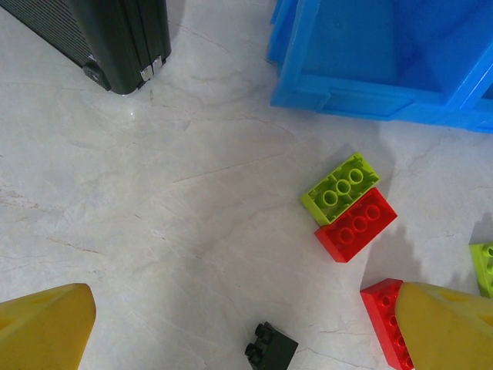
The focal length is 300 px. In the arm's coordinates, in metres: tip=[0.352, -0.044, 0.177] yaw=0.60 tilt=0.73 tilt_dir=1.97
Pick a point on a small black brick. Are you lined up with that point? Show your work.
Small black brick: at (270, 351)
Spot straight below the gripper: (208, 280)
Offset right in the image ≈ 0.042 m
Offset up in the image ≈ -0.047 m
Image right, in the arm's axes = (cos(yaw), sin(yaw)) = (cos(0.60), sin(0.60)) = (0.825, 0.565)
Image up, in the arm's axes = (-sin(yaw), cos(yaw)) = (-0.565, 0.825)
Move = offset right × image right + offset up × image up = 0.042 × (0.825, 0.565) + (-0.047) × (-0.565, 0.825) = (0.061, -0.015) m
Goal = tip + move = (0.352, -0.044) + (0.061, -0.015) = (0.413, -0.059) m
Length of the move = √(0.061² + (-0.015)²) = 0.063 m
Lined up (within 0.02 m)? 0.063 ≥ 0.02, so no
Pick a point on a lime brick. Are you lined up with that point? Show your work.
Lime brick: at (342, 188)
Spot straight below the gripper: (208, 280)
Offset right in the image ≈ 0.112 m
Offset up in the image ≈ 0.075 m
Image right, in the arm's axes = (cos(yaw), sin(yaw)) = (cos(0.60), sin(0.60)) = (0.825, 0.565)
Image up, in the arm's axes = (-sin(yaw), cos(yaw)) = (-0.565, 0.825)
Move = offset right × image right + offset up × image up = 0.112 × (0.825, 0.565) + 0.075 × (-0.565, 0.825) = (0.050, 0.125) m
Goal = tip + move = (0.352, -0.044) + (0.050, 0.125) = (0.402, 0.081) m
Length of the move = √(0.050² + 0.125²) = 0.135 m
Lined up (within 0.02 m)? 0.135 ≥ 0.02, so no
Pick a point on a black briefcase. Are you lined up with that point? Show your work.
Black briefcase: at (115, 39)
Spot straight below the gripper: (208, 280)
Offset right in the image ≈ -0.067 m
Offset up in the image ≈ 0.145 m
Image right, in the arm's axes = (cos(yaw), sin(yaw)) = (cos(0.60), sin(0.60)) = (0.825, 0.565)
Image up, in the arm's axes = (-sin(yaw), cos(yaw)) = (-0.565, 0.825)
Move = offset right × image right + offset up × image up = -0.067 × (0.825, 0.565) + 0.145 × (-0.565, 0.825) = (-0.137, 0.082) m
Goal = tip + move = (0.352, -0.044) + (-0.137, 0.082) = (0.215, 0.038) m
Length of the move = √((-0.137)² + 0.082²) = 0.160 m
Lined up (within 0.02 m)? 0.160 ≥ 0.02, so no
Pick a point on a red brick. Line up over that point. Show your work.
Red brick: at (380, 312)
Spot straight below the gripper: (208, 280)
Offset right in the image ≈ 0.136 m
Offset up in the image ≈ -0.026 m
Image right, in the arm's axes = (cos(yaw), sin(yaw)) = (cos(0.60), sin(0.60)) = (0.825, 0.565)
Image up, in the arm's axes = (-sin(yaw), cos(yaw)) = (-0.565, 0.825)
Move = offset right × image right + offset up × image up = 0.136 × (0.825, 0.565) + (-0.026) × (-0.565, 0.825) = (0.127, 0.055) m
Goal = tip + move = (0.352, -0.044) + (0.127, 0.055) = (0.479, 0.011) m
Length of the move = √(0.127² + 0.055²) = 0.138 m
Lined up already (within 0.02 m)? 0.138 ≥ 0.02, so no
